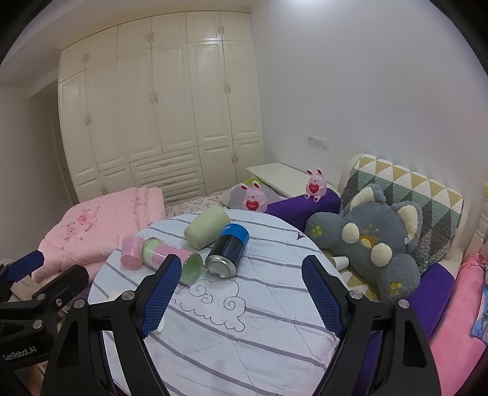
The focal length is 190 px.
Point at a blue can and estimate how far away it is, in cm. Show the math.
Position in the image: (224, 256)
Endpoints: (213, 244), (241, 255)
Span in pixels = √((241 - 213)² + (255 - 244)²) = 30 px
Real span ≈ 5.9 cm
Distance from the camera = focal length × real span / span in pixels = 190 × 5.9 / 30 = 37.4 cm
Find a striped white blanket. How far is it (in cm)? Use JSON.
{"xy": [251, 333], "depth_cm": 24.6}
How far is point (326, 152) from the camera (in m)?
1.286
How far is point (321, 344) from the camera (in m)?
0.210
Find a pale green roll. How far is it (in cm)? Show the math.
Position in the image: (207, 226)
Endpoints: (189, 244), (224, 210)
Span in pixels = √((224 - 189)² + (244 - 210)²) = 49 px
Real span ≈ 12.2 cm
Distance from the camera = focal length × real span / span in pixels = 190 × 12.2 / 49 = 47.3 cm
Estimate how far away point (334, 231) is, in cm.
77.6
